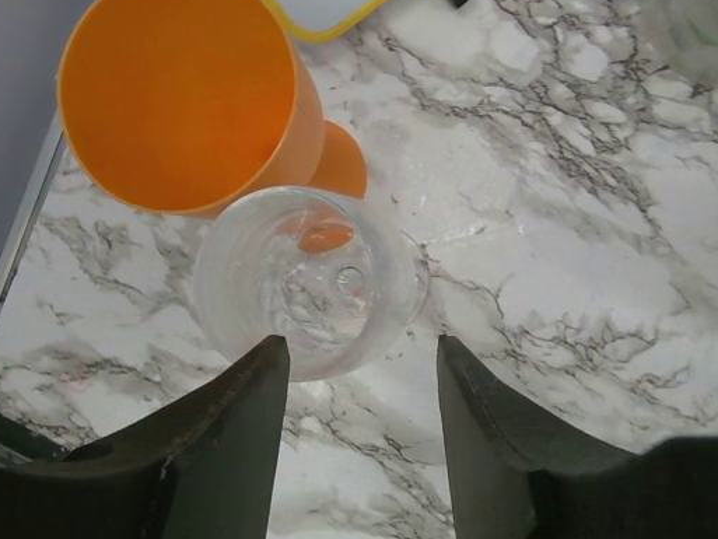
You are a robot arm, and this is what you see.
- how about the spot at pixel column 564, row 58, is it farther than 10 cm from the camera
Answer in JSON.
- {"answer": true}
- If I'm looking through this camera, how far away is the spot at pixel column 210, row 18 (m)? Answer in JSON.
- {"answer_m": 0.211}
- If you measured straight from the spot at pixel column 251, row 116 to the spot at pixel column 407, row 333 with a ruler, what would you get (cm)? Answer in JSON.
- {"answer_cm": 15.5}
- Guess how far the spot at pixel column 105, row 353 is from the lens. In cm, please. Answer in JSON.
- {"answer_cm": 36.9}
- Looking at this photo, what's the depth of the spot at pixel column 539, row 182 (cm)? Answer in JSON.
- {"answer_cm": 32.2}
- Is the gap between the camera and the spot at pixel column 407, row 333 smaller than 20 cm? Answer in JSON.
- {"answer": false}
